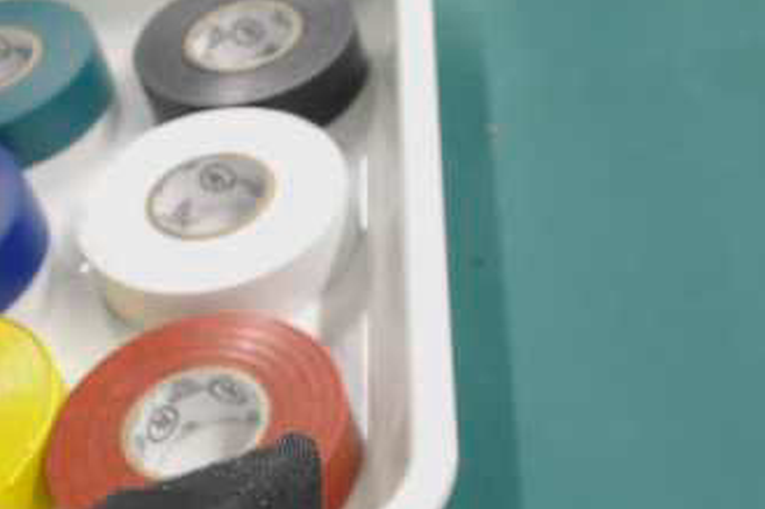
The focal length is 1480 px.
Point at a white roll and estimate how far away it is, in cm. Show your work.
Position in the image: (219, 212)
Endpoints: (80, 228), (346, 202)
Size in pixels = √((346 − 80)² + (228 − 202)²) = 267 px
Physical size ≈ 7.4 cm
Depth = focal length × physical size / size in pixels = 1480 × 7.4 / 267 = 41.0 cm
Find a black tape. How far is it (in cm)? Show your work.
Position in the image: (312, 73)
Endpoints: (138, 43), (361, 49)
Size in pixels = √((361 − 138)² + (49 − 43)²) = 223 px
Physical size ≈ 7.1 cm
Depth = focal length × physical size / size in pixels = 1480 × 7.1 / 223 = 47.1 cm
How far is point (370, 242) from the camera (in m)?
0.421
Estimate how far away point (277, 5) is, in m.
0.472
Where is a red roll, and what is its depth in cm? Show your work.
Position in the image: (198, 391)
Endpoints: (64, 408), (352, 424)
Size in pixels = √((352 − 64)² + (424 − 408)²) = 288 px
Physical size ≈ 7.4 cm
Depth = focal length × physical size / size in pixels = 1480 × 7.4 / 288 = 38.0 cm
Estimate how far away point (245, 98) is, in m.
0.440
